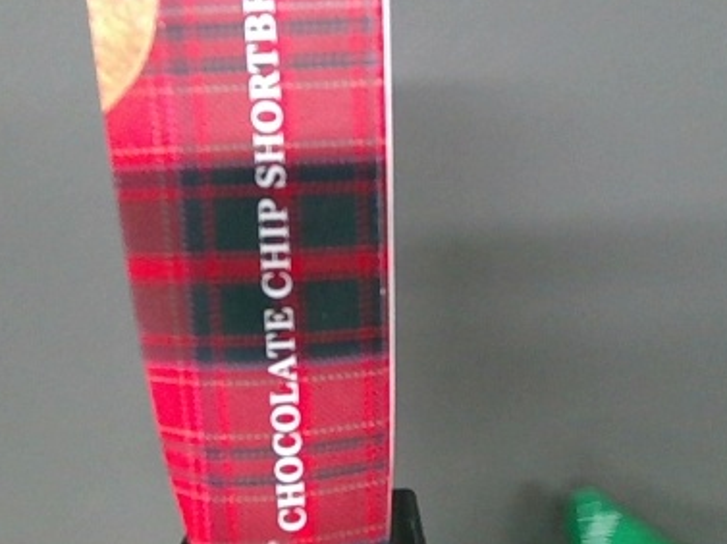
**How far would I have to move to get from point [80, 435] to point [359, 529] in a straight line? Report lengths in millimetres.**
I get 301 mm.

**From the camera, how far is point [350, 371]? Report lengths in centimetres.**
About 12.4 cm.

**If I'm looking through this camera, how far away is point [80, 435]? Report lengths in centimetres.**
The camera is 39.1 cm from point [80, 435].

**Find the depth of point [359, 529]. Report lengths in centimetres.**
Depth: 13.2 cm.

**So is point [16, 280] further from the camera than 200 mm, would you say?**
yes

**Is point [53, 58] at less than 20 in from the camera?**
yes

